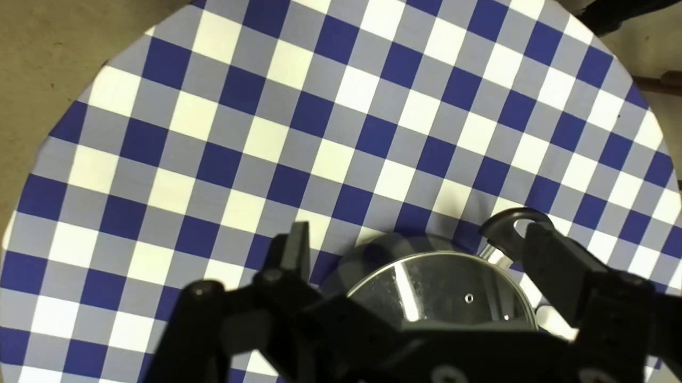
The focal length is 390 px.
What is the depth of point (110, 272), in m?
0.445
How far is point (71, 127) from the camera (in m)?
0.410
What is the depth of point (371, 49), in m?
0.443
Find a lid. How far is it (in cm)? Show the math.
Position in the image: (441, 290)
Edge pixels: (350, 290), (521, 291)
Apparent size = sqrt((521 - 350)^2 + (291 - 290)^2) = 171 px
Real size ≈ 18.2 cm
Depth = focal length * real size / apparent size = 390 * 18.2 / 171 = 41.5 cm
